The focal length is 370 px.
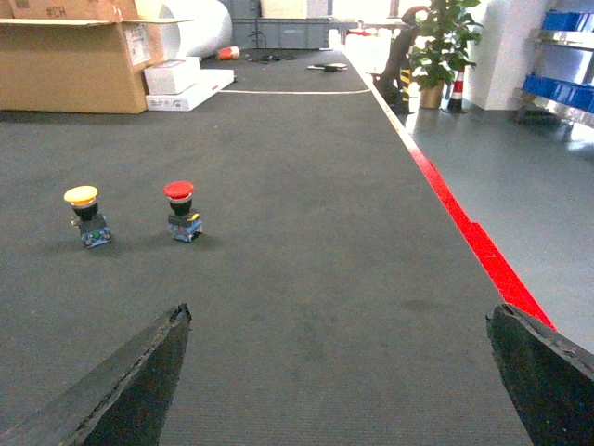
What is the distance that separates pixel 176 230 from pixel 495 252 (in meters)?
0.45

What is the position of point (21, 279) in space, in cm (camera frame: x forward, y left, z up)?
(44.9, 34.0, -5.8)

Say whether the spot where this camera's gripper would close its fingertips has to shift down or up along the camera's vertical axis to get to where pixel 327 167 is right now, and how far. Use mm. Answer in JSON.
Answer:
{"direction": "up", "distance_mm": 156}

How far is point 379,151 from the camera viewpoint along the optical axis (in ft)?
2.86

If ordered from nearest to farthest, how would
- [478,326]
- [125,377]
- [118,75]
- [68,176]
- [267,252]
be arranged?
[125,377], [478,326], [267,252], [68,176], [118,75]

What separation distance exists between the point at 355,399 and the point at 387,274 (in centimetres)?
18.5

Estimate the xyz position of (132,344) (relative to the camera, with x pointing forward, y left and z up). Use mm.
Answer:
(82, 38, -25)

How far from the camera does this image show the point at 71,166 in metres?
0.78

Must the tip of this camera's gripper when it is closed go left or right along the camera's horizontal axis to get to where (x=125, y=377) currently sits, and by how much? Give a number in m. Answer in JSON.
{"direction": "left", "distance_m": 0.043}

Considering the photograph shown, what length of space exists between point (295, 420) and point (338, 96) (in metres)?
1.25

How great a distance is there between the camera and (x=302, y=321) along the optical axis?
1.289ft

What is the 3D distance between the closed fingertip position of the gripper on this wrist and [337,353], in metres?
0.28

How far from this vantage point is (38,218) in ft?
1.89

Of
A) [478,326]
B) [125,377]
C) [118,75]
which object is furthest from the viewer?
[118,75]

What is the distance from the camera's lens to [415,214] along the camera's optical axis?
61.2cm

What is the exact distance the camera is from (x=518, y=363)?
8.6 cm

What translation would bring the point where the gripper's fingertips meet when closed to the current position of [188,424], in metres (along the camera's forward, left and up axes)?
(0.198, 0.101, -0.133)

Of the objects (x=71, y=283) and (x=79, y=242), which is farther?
(x=79, y=242)

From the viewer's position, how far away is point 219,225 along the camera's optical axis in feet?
1.85

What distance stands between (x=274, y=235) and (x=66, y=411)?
479 mm

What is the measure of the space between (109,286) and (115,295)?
0.02 m

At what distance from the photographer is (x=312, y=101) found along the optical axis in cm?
129.0

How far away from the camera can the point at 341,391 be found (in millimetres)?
324

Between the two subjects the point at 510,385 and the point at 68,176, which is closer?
the point at 510,385

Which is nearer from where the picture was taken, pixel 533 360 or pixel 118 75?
pixel 533 360

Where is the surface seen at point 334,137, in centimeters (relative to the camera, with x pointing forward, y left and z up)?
(96.3, -8.0, 24.3)

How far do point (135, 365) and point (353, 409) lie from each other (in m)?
0.28
